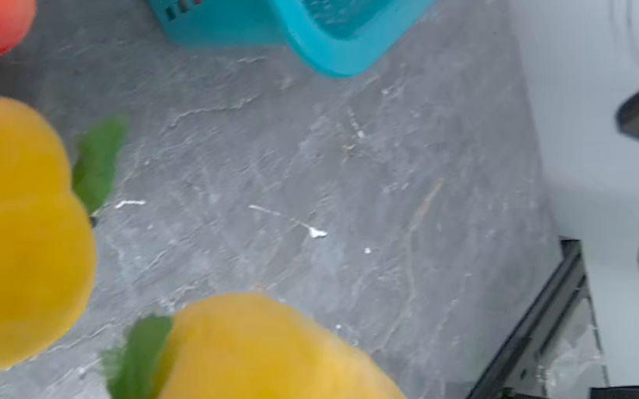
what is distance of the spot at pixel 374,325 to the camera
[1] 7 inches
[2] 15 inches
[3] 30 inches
2
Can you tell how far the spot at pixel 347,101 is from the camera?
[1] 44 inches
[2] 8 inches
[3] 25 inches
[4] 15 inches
4
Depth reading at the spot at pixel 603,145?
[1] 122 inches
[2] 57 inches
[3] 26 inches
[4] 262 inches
3
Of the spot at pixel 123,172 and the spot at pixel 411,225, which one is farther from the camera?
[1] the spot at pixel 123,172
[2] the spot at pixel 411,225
2
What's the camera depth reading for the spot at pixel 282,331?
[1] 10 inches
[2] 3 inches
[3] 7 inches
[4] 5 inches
2
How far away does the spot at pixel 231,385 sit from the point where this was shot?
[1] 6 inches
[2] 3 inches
2
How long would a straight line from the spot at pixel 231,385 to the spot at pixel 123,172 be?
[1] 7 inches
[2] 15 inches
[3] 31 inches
1
